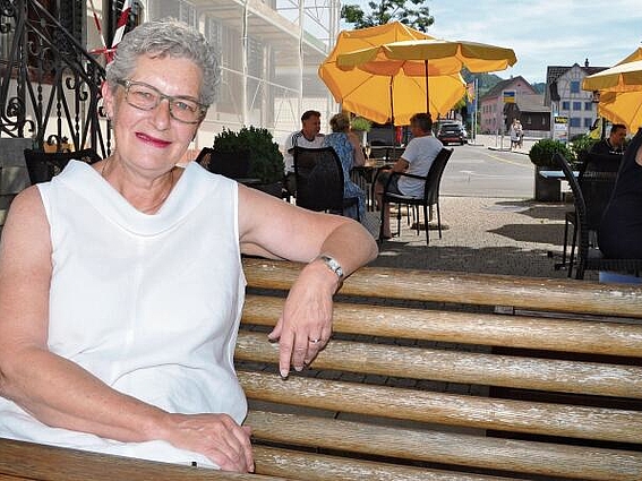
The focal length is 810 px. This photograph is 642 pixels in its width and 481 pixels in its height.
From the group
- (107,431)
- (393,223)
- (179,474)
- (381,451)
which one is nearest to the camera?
(179,474)

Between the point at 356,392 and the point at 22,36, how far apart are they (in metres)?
4.36

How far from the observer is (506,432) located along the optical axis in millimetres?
2245

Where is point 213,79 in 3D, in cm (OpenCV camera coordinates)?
(-28, -42, 211)

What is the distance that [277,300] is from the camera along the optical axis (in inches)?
89.6

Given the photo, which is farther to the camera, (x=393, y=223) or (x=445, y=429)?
(x=393, y=223)

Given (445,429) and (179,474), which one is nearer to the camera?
(179,474)

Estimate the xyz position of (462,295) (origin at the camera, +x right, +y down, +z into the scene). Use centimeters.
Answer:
(36, 14, 206)

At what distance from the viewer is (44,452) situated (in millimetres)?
1375

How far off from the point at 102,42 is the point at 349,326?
11.6 meters

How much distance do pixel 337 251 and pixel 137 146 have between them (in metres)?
0.56

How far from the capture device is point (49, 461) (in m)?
1.34

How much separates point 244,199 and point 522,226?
35.9 ft

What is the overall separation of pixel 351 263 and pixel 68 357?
715 millimetres

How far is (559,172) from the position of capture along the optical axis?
1429 cm

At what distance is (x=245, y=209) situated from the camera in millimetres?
2123

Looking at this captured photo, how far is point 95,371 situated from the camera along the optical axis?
194cm

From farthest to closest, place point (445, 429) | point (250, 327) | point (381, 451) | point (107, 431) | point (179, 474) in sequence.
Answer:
point (250, 327), point (445, 429), point (381, 451), point (107, 431), point (179, 474)

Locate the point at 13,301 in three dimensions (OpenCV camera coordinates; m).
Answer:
(-0.69, 0.14, 1.83)

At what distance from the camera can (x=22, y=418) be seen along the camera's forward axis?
191cm

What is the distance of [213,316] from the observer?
1.99 m

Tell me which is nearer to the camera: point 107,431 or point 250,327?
point 107,431

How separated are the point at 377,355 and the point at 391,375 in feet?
0.21
